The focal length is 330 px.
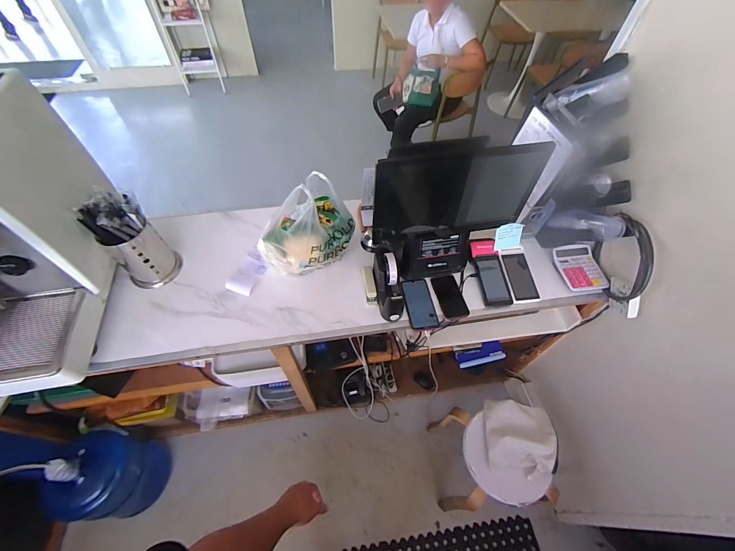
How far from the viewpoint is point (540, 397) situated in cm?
132.8

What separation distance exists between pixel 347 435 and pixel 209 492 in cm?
58.7

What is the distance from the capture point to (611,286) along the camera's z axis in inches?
35.89

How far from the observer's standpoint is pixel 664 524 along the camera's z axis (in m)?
0.87

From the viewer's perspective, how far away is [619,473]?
102.1 centimetres

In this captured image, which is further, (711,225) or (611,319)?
(611,319)

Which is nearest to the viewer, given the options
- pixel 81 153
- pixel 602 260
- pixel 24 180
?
pixel 24 180

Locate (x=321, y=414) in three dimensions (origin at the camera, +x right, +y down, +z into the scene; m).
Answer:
(-0.203, 0.619, 1.464)

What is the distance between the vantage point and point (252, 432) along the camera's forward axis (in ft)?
4.78

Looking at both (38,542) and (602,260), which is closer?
(602,260)

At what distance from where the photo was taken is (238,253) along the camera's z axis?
1.03 m

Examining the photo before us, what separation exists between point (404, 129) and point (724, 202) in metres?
1.76

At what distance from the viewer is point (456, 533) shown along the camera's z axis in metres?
1.26

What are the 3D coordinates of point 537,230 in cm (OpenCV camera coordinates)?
(53.1, -14.0, 102.9)

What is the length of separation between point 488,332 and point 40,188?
1.23 m

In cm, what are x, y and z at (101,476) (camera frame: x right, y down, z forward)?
(-81.4, 61.5, 100.7)

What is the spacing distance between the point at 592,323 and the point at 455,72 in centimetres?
158.6

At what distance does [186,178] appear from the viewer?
2.28 meters

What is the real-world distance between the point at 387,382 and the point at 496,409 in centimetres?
50.2

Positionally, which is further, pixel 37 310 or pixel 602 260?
pixel 602 260

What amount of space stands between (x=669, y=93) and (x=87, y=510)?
192.4 centimetres

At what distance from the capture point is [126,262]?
2.770 ft

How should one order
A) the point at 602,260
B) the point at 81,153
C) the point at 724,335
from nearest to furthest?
1. the point at 724,335
2. the point at 81,153
3. the point at 602,260
